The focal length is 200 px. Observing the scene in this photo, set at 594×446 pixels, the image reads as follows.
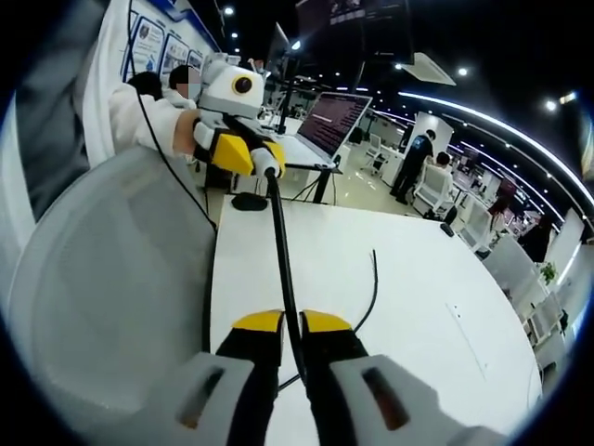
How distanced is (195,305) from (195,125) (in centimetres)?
26.9

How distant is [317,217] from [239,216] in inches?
9.20

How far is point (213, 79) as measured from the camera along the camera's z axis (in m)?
0.17

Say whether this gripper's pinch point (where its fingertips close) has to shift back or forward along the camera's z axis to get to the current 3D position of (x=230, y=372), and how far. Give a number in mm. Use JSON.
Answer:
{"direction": "back", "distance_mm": 77}

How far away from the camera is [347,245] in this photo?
51.7 cm

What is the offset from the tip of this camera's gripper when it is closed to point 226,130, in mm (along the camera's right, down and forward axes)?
(-71, -152, 38)

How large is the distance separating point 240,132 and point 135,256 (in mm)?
200

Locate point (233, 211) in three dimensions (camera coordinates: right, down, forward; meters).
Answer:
(-0.175, -0.038, 0.520)

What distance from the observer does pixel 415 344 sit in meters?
0.29

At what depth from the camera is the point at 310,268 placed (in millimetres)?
417

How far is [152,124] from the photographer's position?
0.677ft

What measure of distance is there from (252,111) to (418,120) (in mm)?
6112

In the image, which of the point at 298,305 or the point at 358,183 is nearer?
the point at 298,305

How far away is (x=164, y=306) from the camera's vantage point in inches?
8.18

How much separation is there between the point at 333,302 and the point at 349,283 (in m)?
0.07

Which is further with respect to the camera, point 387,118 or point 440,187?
point 387,118

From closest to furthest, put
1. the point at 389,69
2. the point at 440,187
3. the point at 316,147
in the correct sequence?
the point at 316,147 → the point at 440,187 → the point at 389,69

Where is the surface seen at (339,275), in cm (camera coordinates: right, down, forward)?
(9.4, 11.2, 41.9)

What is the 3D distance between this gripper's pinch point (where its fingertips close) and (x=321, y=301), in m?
0.24

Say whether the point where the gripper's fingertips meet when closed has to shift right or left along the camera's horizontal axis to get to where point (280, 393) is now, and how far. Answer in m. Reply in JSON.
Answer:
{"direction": "left", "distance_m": 0.026}

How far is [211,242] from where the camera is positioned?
0.41 meters

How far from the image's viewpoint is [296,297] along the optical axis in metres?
0.34

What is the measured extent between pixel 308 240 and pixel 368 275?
17.4 centimetres

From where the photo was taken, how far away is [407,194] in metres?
3.19

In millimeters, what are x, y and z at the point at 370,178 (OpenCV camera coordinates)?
(1602, -1001, 3955)

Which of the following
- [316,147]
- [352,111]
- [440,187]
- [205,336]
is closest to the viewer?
[205,336]

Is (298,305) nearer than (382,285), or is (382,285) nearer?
(298,305)
